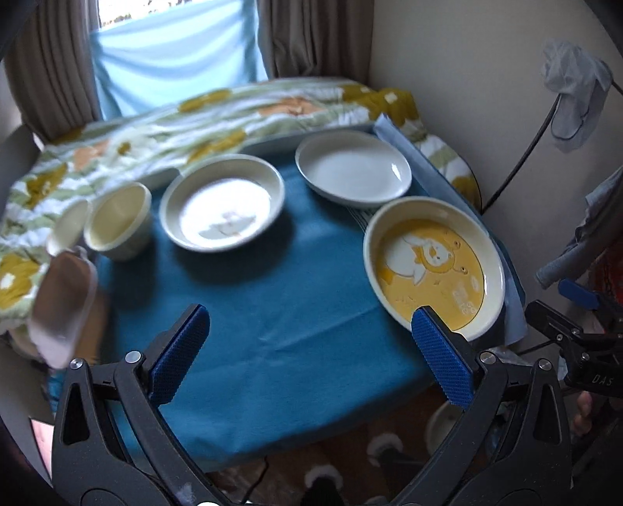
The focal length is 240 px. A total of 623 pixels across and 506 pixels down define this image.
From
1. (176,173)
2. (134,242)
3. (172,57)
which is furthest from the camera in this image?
(172,57)

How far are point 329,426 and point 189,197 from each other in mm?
337

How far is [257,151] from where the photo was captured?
0.37m

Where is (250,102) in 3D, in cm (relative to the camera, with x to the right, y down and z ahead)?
(-25.1, -56.2, 85.5)

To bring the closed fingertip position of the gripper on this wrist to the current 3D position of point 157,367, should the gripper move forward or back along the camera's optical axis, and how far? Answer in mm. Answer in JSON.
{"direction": "back", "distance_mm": 70}

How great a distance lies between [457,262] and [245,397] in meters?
0.29

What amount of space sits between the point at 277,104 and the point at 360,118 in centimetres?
34.3

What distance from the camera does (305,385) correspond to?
0.19 meters

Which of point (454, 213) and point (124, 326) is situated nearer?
point (124, 326)

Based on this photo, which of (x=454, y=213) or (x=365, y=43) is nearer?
(x=454, y=213)

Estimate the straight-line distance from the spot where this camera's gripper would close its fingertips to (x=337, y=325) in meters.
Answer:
0.12

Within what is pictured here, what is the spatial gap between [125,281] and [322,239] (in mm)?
266

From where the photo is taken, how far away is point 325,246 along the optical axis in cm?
28.7

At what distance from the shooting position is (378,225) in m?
0.27

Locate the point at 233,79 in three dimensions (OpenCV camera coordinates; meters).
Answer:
(-0.468, -0.957, 1.158)

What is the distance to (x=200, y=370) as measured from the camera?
0.634 feet

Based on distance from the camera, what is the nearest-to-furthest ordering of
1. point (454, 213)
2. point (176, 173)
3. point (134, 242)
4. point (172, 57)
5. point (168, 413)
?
1. point (168, 413)
2. point (134, 242)
3. point (454, 213)
4. point (176, 173)
5. point (172, 57)

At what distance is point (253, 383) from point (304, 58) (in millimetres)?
1423

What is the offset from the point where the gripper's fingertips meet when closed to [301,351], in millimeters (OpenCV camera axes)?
(-10, 74, 83)

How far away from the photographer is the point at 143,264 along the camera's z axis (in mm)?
255

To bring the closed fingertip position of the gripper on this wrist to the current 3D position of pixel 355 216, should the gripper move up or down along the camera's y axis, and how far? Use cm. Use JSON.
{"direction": "up", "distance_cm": 6.3}

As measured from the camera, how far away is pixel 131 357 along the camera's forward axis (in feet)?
0.20

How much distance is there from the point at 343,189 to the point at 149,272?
0.948 feet

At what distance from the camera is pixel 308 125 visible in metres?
0.73

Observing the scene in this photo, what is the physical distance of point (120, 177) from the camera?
610 millimetres

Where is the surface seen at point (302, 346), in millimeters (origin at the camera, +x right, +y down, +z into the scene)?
(-9, 105, 216)

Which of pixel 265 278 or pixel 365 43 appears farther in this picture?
pixel 365 43
